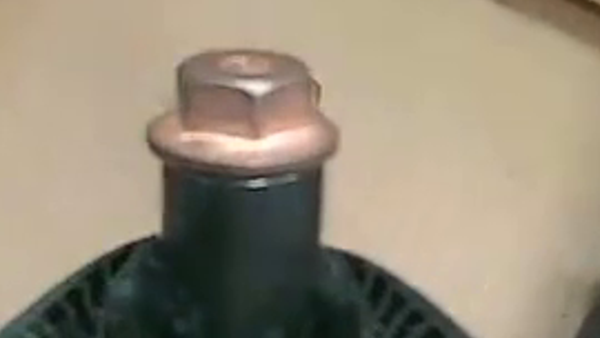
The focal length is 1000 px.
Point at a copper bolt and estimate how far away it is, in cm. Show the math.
Pixel: (250, 116)
Opposite edges: (170, 112), (321, 112)
Span in the image = 321 − 170 = 151 px
Physical span ≈ 1.6 cm
Depth = focal length × physical span ÷ span in the image = 1000 × 1.6 ÷ 151 = 10.6 cm
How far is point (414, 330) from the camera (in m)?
0.104
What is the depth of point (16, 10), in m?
0.188
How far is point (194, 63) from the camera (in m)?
0.103
